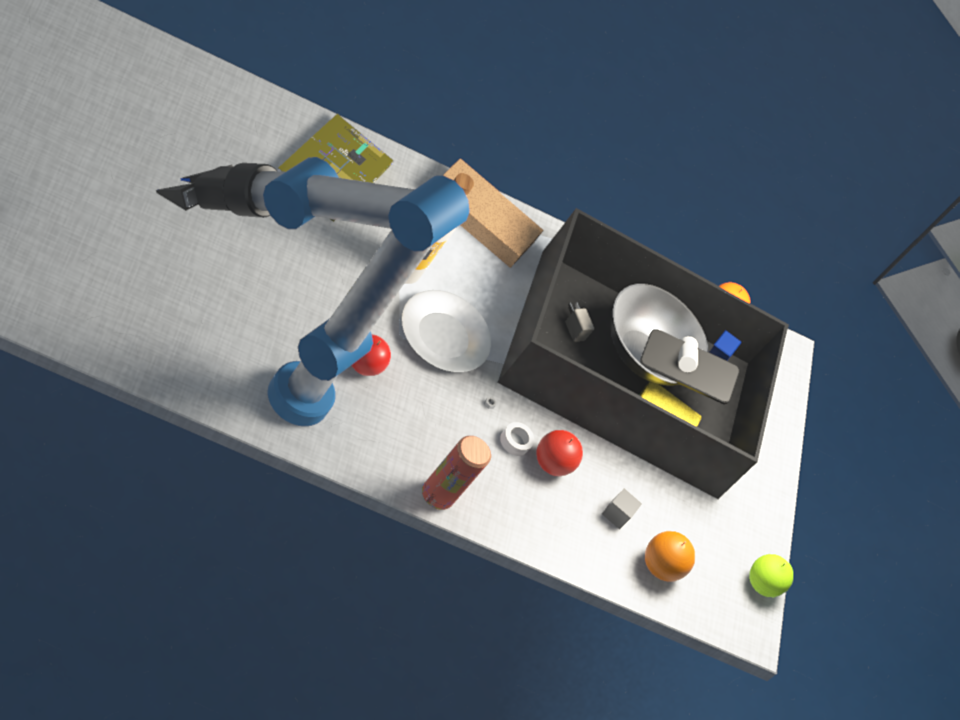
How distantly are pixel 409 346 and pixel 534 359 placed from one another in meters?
0.193

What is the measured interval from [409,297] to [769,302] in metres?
1.845

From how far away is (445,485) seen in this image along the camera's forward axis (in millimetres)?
3016

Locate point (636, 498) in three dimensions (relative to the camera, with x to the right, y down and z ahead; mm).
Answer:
(237, 210, 3192)

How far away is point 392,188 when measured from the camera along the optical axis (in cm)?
273.5

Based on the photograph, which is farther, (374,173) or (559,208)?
(559,208)

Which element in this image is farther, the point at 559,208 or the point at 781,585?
the point at 559,208

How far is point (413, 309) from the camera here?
323.6 cm

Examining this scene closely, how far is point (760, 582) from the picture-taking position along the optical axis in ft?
10.527

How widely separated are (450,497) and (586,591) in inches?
10.06

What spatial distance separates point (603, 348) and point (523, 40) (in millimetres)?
1839

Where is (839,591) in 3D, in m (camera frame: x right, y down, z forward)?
(0.775, 0.499, 4.536)

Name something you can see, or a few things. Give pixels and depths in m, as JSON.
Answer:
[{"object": "box", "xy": [496, 219], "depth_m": 3.383}, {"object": "bowl", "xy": [645, 316], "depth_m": 3.403}]

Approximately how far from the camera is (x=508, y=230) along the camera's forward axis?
11.094 feet

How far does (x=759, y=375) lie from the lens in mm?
3410

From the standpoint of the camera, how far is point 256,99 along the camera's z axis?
3.349m

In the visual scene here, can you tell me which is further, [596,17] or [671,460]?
[596,17]

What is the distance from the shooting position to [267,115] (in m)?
3.340
